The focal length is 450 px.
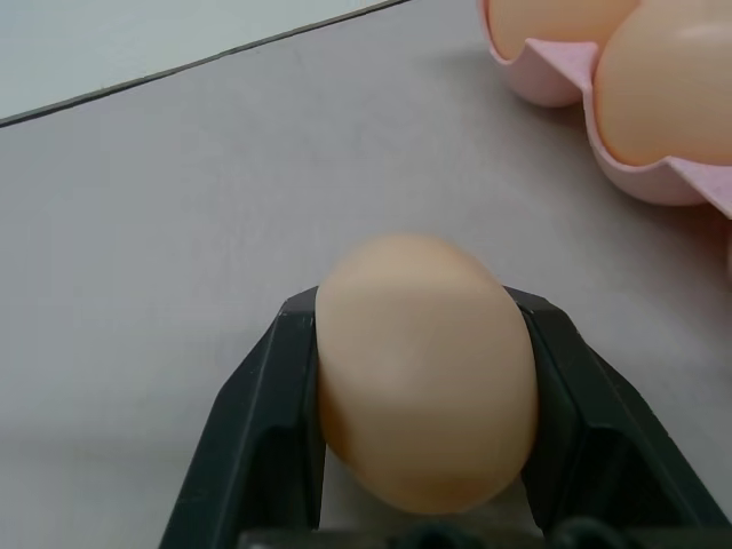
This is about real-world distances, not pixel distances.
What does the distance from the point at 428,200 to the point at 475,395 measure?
0.235ft

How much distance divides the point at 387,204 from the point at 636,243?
6.3 cm

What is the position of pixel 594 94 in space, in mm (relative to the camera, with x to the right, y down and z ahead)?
(51, -41, 101)

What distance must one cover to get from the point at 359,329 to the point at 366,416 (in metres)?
0.012

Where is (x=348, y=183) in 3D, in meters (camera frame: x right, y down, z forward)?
(-0.005, -0.027, 0.129)

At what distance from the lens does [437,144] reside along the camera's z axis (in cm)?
13.5

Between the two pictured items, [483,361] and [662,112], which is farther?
[662,112]

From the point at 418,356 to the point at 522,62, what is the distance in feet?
0.303

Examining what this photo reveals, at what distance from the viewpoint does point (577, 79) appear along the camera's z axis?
4.05 inches

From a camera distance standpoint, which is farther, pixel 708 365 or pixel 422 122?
pixel 422 122

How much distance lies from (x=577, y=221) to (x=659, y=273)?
2.3cm

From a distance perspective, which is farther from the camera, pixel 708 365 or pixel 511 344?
pixel 708 365

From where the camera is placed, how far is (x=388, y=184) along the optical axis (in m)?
0.128

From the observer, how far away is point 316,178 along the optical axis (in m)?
0.130

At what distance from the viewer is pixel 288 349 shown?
68 millimetres

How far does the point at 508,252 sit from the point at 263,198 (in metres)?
0.068

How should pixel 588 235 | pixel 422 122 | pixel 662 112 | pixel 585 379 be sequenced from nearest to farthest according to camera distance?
1. pixel 585 379
2. pixel 662 112
3. pixel 588 235
4. pixel 422 122

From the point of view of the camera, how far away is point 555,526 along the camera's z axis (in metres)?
0.065

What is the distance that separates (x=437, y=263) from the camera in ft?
0.240

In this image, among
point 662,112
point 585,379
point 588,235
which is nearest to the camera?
point 585,379

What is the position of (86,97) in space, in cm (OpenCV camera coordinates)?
(-9.7, -6.2, 15.4)

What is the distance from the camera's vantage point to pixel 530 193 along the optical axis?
122mm

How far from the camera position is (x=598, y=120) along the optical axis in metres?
0.100
